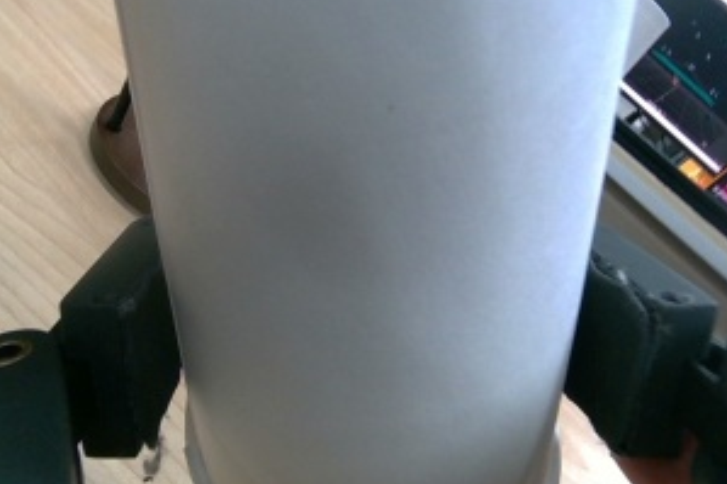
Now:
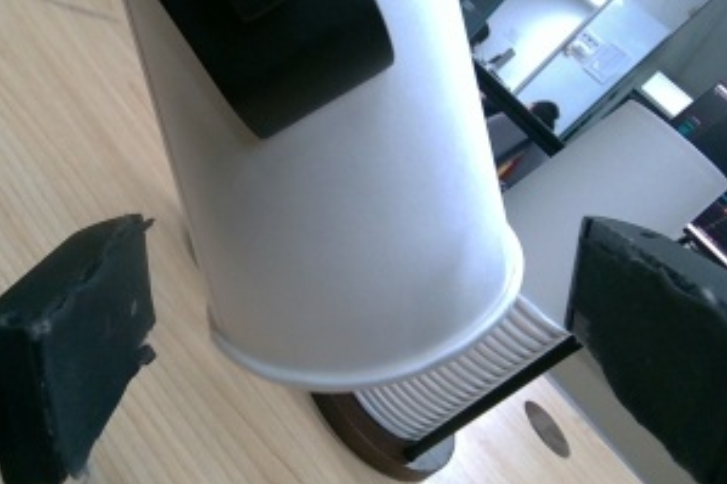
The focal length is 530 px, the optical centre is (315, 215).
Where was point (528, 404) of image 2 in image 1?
hidden
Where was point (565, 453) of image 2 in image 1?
hidden
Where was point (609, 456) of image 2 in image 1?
hidden
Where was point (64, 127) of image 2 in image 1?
out of view
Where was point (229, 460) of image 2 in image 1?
hidden
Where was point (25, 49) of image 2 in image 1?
out of view
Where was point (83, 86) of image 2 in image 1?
out of view
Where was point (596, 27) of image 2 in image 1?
out of view
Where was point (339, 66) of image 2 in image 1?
on the gripper
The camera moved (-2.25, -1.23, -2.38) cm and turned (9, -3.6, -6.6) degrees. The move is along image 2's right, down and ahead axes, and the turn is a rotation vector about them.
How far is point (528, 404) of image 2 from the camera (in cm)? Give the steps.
Match in image 1: hidden, so can't triangulate
Depth by eye ≈ 43.3 cm
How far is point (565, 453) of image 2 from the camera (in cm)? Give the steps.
Match in image 1: hidden, so can't triangulate
Depth by eye ≈ 41.2 cm
